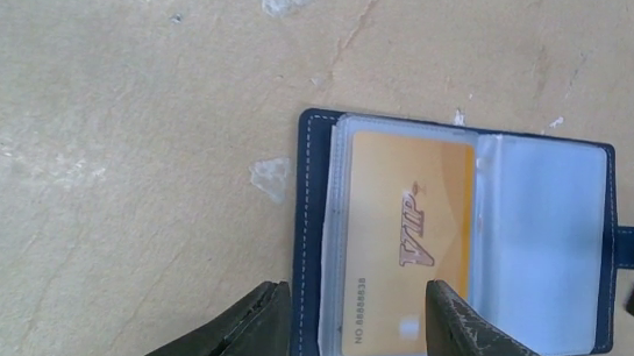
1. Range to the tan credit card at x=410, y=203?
I'd say 19.8 cm.
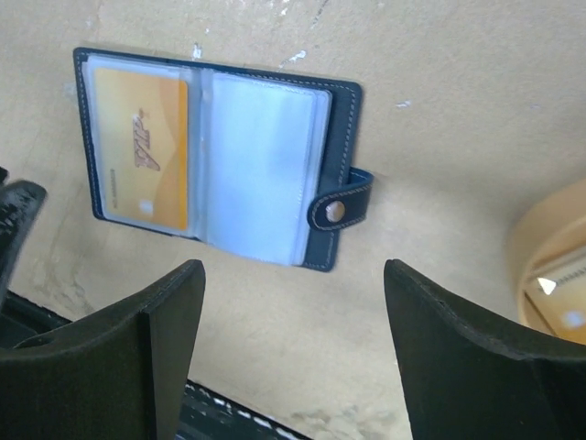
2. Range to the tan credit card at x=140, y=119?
I'd say 21.9 cm.
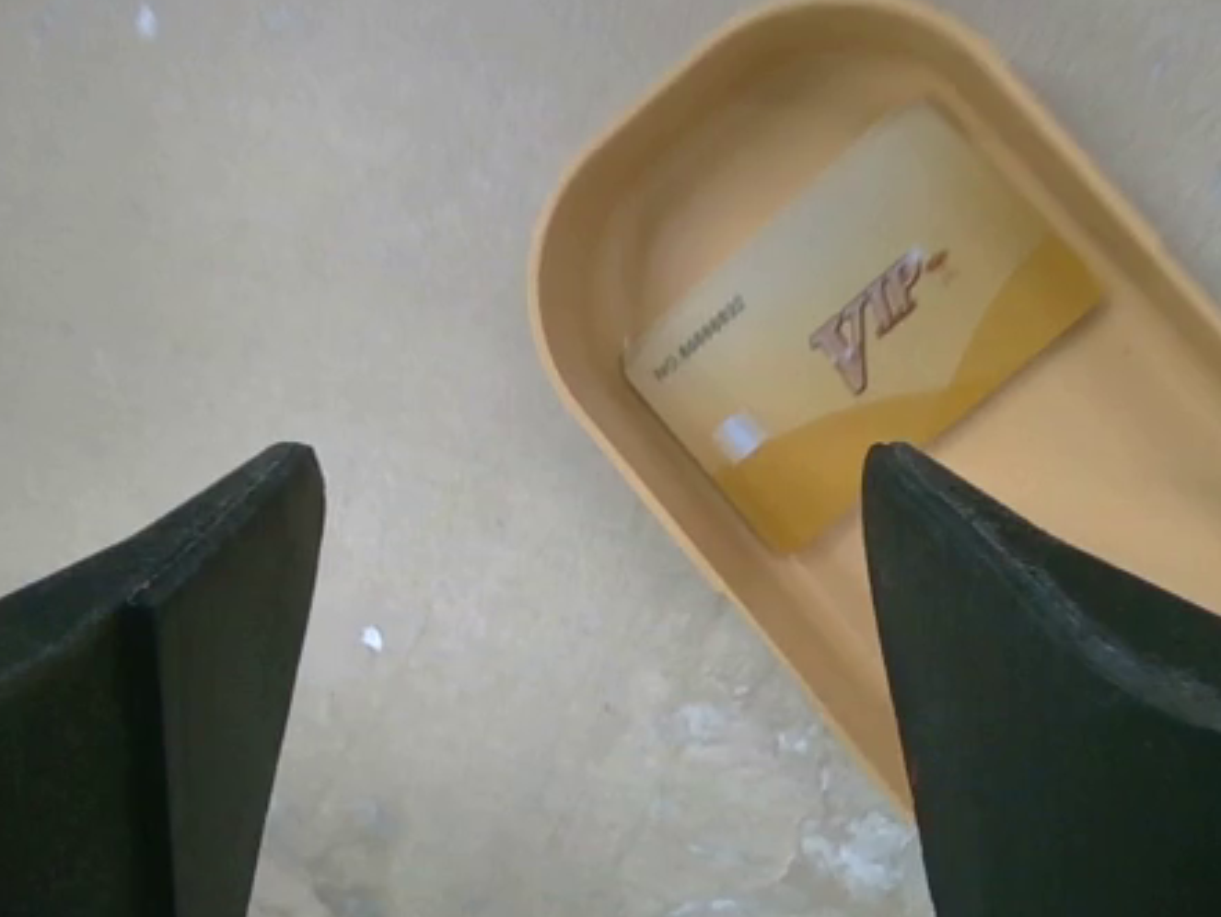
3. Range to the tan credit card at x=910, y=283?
I'd say 24.7 cm.
